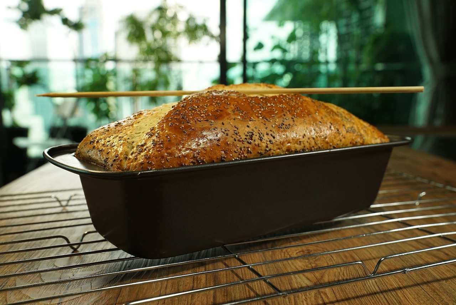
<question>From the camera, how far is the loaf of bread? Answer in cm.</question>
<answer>37.9 centimeters</answer>
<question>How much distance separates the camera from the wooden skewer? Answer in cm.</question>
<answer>44.6 centimeters</answer>
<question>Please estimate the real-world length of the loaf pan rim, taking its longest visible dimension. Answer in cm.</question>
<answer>24.6 centimeters</answer>
